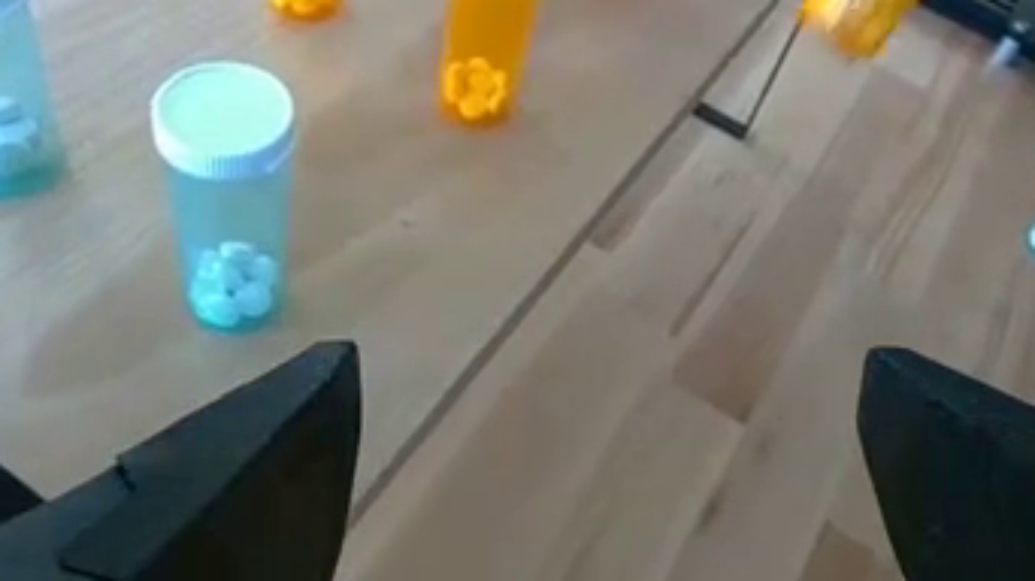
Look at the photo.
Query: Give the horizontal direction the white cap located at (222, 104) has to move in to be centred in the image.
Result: right
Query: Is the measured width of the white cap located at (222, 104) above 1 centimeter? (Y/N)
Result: Y
